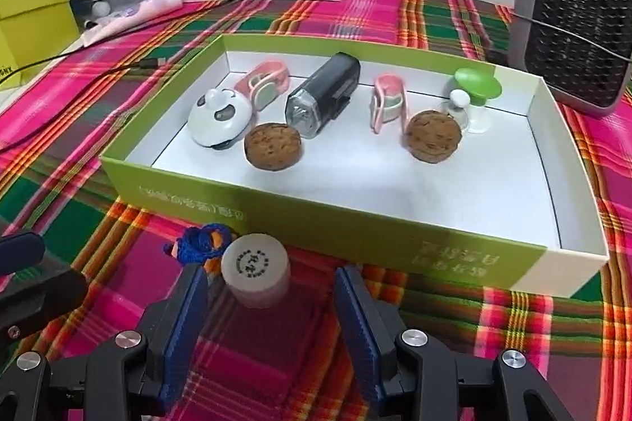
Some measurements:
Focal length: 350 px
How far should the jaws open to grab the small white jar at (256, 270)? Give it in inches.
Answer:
1.1
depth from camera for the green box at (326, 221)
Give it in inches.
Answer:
5.1
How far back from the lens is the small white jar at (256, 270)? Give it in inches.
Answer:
5.1
